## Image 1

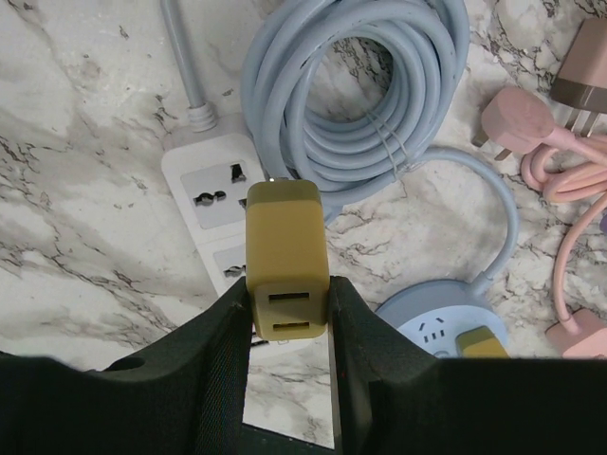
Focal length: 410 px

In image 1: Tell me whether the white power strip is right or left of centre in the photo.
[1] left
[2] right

1

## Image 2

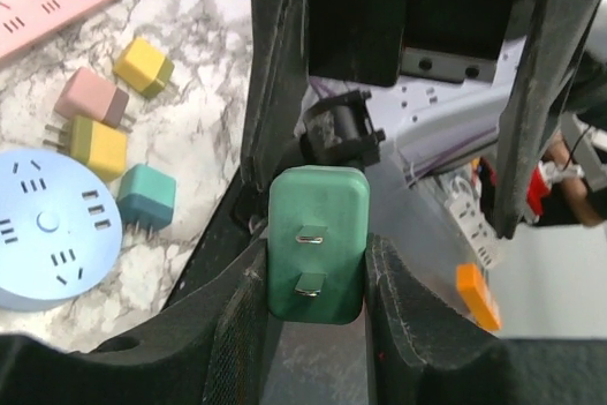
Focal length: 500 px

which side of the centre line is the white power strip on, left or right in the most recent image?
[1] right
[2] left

1

